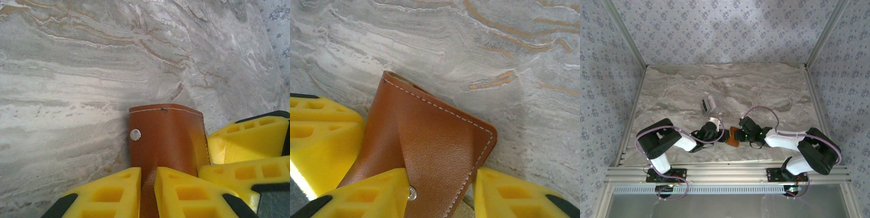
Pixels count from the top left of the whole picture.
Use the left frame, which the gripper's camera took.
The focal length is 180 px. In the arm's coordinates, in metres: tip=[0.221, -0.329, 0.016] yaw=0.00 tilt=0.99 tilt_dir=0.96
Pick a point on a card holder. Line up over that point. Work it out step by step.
Card holder: at (168, 136)
Going straight down, the gripper lands at: (149, 176)
Error right in the picture ≈ 0.006 m
Error up in the picture ≈ 0.021 m
Picture right, in the arm's axes = (cos(yaw), sin(yaw)) = (cos(0.00), sin(0.00)) = (1.000, 0.000)
Picture up, in the arm's axes = (-sin(yaw), cos(yaw)) = (0.000, 1.000)
Move = error right × picture right + error up × picture up = 0.006 × (1.000, 0.000) + 0.021 × (0.000, 1.000) = (0.006, 0.021) m
Target = tip + move = (0.221, -0.329) + (0.006, 0.021) = (0.227, -0.308) m
Distance to move = √(0.006² + 0.021²) = 0.022 m
Already lined up (within 0.02 m)? 0.022 ≥ 0.02, so no
